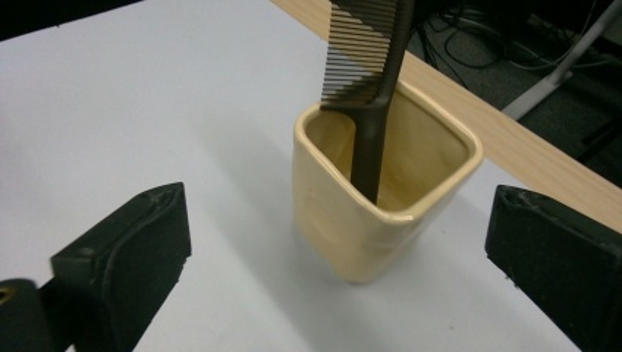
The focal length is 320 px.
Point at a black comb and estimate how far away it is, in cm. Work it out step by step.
Position in the image: (370, 22)
Opposite edges: (323, 93), (389, 100)
Size in the image = sqrt((389 - 323)^2 + (100 - 93)^2) = 66 px
Actual size ≈ 3.8 cm
Distance from the camera = focal length * actual size / size in the image = 320 * 3.8 / 66 = 18.4 cm
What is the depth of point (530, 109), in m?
1.301
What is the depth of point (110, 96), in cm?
32.1
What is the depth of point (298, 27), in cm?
40.7
